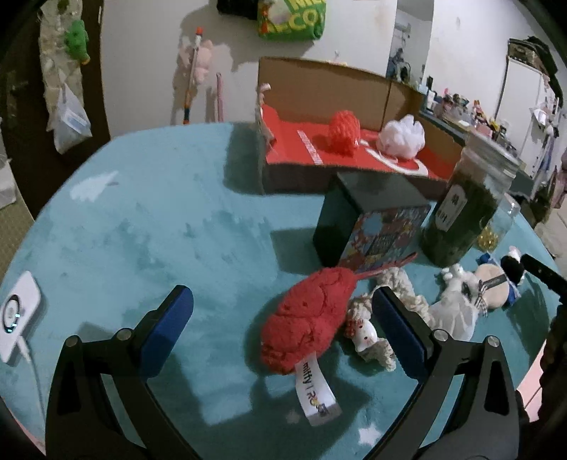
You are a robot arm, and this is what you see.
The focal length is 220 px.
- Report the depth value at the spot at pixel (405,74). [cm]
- approximately 96.2 centimetres
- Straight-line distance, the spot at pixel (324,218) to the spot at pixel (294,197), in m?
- approximately 0.077 metres
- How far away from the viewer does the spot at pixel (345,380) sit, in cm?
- approximately 10.2 centimetres
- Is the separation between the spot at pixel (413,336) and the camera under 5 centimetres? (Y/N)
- N
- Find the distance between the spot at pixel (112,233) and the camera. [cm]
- approximately 16.3 centimetres
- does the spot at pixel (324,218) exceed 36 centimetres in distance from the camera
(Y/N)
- N
